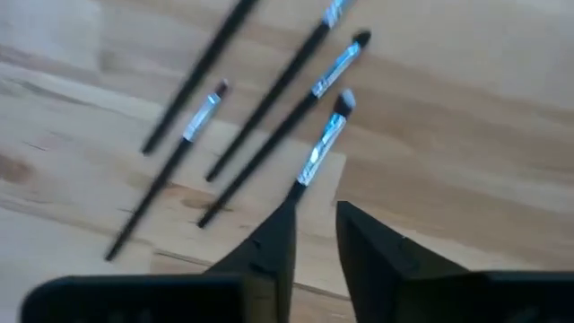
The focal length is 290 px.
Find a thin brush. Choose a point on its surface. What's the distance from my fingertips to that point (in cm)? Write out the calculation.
Where the fingertips would meet: at (320, 210), depth ≈ 10.9 cm
Thin brush: at (361, 39), depth ≈ 13.8 cm
Ahead = object depth − fingertip depth = 13.8 − 10.9 = 2.9 cm
Right of the fingertips ≈ 2.2 cm
Down from the fingertips ≈ -7.6 cm
Straight-line distance = √(ahead² + right² + down²) = √(2.9² + 2.2² + (-7.6)²) = 8.4 cm
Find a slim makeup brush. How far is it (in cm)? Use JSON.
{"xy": [204, 115], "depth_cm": 15.7}
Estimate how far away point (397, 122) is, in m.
0.146
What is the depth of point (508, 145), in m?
0.143
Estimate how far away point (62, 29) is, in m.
0.153
